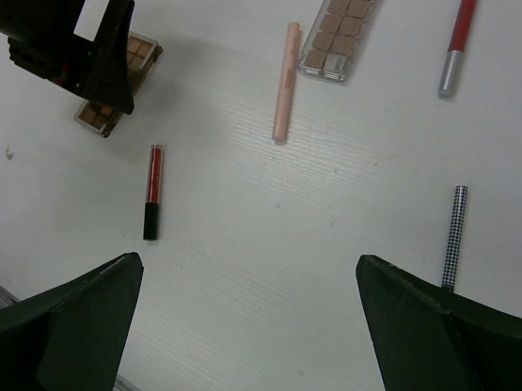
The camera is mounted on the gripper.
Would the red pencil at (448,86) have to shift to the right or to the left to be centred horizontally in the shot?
left

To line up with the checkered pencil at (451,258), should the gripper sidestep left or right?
right

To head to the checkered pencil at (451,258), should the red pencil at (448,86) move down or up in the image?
down

